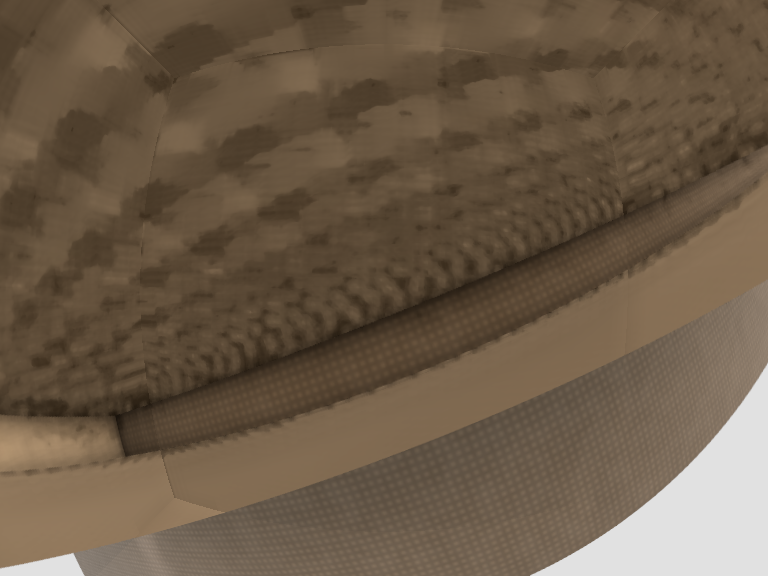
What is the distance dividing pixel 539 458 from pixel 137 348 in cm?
55.9

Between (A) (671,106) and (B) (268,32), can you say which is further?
(A) (671,106)

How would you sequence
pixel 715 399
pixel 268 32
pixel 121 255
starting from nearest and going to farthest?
pixel 268 32
pixel 121 255
pixel 715 399

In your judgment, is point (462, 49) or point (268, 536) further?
point (268, 536)

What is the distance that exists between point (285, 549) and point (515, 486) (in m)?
0.415

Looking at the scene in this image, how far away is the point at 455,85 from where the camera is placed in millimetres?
109

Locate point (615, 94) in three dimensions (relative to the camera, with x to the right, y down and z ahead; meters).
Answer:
(0.150, -0.125, 0.133)

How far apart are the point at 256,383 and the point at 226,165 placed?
1.510 ft

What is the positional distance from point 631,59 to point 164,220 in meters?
0.264

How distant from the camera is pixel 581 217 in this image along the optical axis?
38.1cm

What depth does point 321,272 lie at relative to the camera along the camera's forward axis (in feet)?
0.787

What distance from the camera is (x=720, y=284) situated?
0.039 feet

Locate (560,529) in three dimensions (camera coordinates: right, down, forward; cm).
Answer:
(30.5, 41.7, 35.9)

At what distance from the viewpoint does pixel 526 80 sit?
0.373 feet

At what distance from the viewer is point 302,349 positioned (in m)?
0.491

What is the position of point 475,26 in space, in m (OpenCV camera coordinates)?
(0.033, -0.095, 0.081)

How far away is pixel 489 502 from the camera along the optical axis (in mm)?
393

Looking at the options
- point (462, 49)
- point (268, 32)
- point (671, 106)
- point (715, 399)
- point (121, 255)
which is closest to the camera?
point (268, 32)

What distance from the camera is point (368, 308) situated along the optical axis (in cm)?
40.0

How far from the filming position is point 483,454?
16.44 inches

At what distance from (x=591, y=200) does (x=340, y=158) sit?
0.347 metres

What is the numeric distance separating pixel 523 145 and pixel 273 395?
0.492m

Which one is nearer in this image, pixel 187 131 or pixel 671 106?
pixel 187 131
